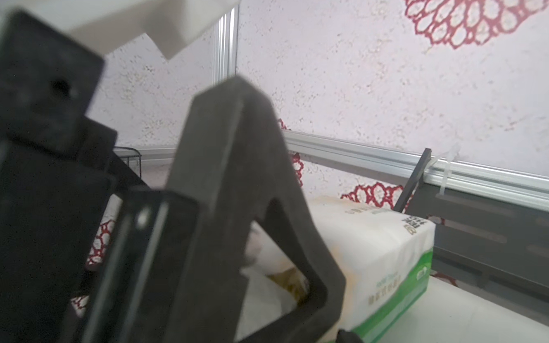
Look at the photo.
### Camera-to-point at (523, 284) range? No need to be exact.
23 centimeters.

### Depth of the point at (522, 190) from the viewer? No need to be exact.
29 centimeters.

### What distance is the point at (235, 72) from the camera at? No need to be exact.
61 centimeters.

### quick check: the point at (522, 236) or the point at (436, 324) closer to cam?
The point at (436, 324).

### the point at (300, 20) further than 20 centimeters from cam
Yes.

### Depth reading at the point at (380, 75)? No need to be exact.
41 centimeters.

